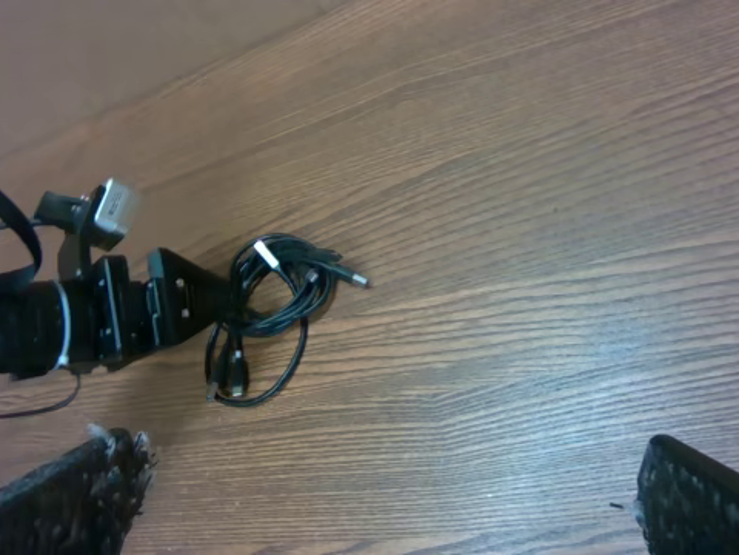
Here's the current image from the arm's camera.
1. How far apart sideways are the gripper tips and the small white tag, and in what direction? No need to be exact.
11 cm left
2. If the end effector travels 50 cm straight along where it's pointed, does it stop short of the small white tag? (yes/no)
no
